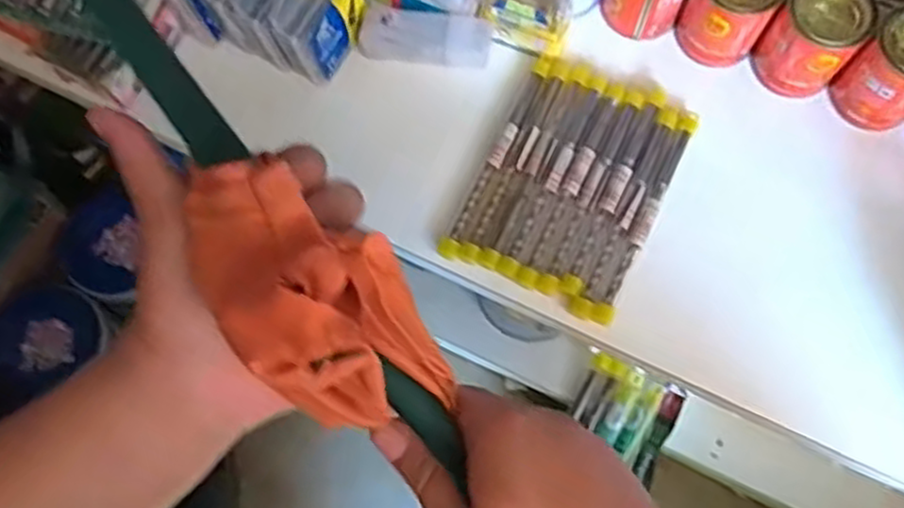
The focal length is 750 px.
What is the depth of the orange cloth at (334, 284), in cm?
27.9
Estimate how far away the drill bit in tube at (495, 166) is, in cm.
51.2
